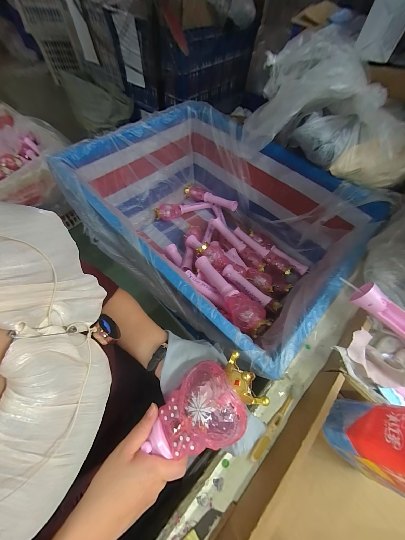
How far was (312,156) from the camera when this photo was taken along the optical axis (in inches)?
23.78

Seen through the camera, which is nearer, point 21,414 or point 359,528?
point 21,414

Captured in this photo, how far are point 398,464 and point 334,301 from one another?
0.896ft

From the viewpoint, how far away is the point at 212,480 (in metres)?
0.288

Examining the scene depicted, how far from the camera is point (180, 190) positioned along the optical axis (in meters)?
1.026

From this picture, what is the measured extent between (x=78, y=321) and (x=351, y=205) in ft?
2.437

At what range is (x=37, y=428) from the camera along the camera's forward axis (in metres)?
0.179

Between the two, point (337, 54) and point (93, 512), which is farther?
point (337, 54)

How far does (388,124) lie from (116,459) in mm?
865

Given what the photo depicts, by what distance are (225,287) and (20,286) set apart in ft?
1.540

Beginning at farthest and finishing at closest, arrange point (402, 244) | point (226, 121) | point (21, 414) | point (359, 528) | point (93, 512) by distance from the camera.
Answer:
point (226, 121) → point (402, 244) → point (359, 528) → point (93, 512) → point (21, 414)

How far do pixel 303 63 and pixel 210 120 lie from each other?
379 millimetres

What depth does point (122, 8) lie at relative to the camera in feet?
2.525

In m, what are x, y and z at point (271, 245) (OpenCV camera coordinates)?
(0.322, -0.114, 0.915)

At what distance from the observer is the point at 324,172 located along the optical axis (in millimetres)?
615

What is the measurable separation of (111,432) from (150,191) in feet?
2.751

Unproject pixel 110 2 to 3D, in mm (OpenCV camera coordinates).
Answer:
(-373, -1092, 800)

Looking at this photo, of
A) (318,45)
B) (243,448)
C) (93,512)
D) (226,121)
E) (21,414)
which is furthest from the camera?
(226,121)

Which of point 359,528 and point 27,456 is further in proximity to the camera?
point 359,528

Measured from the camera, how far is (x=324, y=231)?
68.1 centimetres

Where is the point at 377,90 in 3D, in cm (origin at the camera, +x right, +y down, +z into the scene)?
(42.7, -43.6, 47.7)

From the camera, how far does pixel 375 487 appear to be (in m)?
0.290

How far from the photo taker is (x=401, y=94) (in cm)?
49.2
